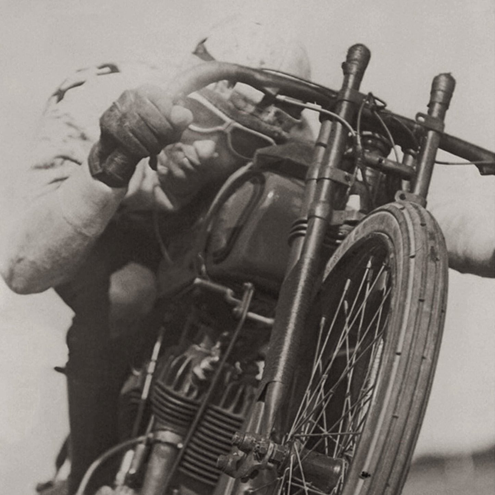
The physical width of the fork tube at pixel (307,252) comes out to 5 cm.
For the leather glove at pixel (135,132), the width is 11 cm.
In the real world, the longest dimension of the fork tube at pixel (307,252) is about 64 cm.
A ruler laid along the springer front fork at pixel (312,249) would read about 75 cm.
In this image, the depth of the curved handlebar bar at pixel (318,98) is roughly 249 cm.
